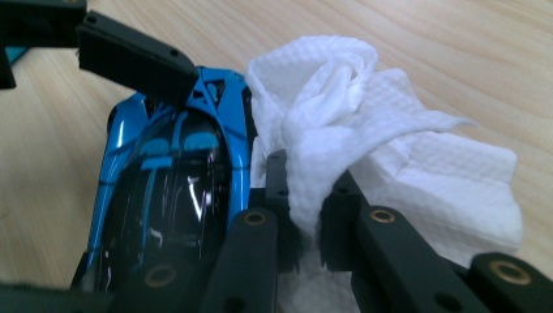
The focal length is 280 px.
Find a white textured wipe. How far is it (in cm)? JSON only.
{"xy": [341, 114], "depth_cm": 8.5}
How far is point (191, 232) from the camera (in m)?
0.084
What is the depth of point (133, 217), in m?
0.089
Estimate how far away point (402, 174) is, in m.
0.095
